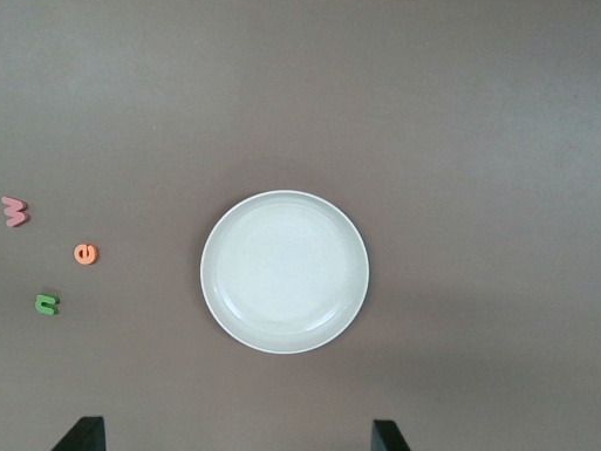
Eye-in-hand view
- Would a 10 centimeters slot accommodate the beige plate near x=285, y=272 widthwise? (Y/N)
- N.
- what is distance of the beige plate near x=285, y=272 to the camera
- The beige plate near x=285, y=272 sits about 55.4 centimeters away.
